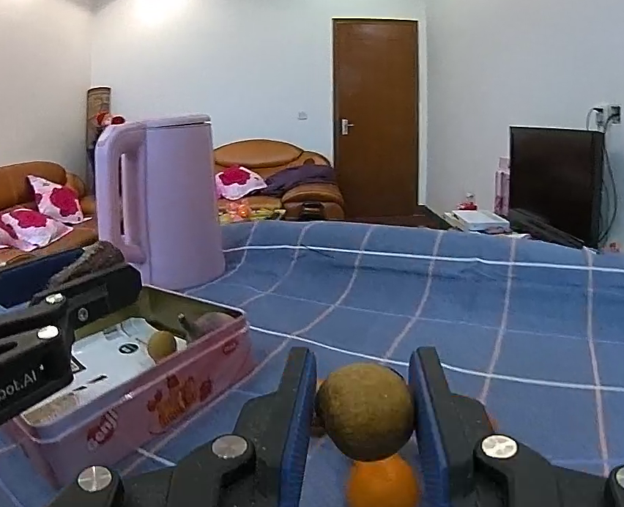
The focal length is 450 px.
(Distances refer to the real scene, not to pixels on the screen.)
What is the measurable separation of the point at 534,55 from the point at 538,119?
35.8 centimetres

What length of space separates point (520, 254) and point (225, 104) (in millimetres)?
4257

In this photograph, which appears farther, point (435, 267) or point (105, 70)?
point (105, 70)

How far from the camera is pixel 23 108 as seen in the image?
120.39 inches

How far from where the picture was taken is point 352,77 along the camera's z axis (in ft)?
14.00

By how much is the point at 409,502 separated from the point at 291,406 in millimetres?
138

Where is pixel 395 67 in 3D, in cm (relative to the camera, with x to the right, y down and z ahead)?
(81.7, -189.6, 424.7)

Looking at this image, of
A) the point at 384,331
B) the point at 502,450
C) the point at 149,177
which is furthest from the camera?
the point at 149,177

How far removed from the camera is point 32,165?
297.0cm

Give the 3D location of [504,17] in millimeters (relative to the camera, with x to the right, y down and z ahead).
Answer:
(1149, -1455, 2302)

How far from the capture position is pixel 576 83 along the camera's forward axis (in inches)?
65.25

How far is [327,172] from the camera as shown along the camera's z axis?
3.82 m

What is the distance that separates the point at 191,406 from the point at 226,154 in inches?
154.31

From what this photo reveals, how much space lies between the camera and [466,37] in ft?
9.84

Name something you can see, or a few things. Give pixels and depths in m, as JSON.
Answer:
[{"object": "orange", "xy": [383, 492], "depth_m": 0.192}]

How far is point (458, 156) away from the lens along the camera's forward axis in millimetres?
3454

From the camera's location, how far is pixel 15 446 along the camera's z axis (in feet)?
0.79

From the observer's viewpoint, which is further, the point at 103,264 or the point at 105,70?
the point at 105,70
